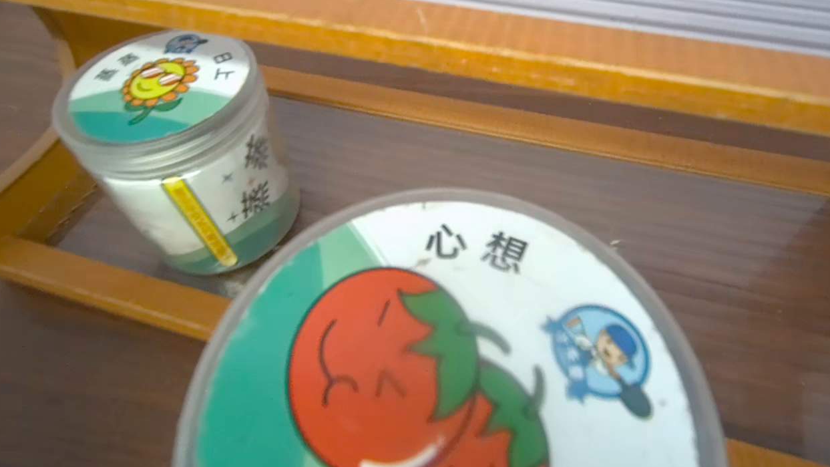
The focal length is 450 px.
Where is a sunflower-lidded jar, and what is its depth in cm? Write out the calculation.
Location: (176, 157)
Edge pixels: (119, 208), (264, 82)
Size in the image = √((264 − 119)² + (208 − 82)²) = 192 px
Actual size ≈ 8.2 cm
Distance = focal length × actual size / size in the image = 450 × 8.2 / 192 = 19.2 cm
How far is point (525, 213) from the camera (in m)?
0.088
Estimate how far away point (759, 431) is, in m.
0.202
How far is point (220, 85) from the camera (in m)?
0.191
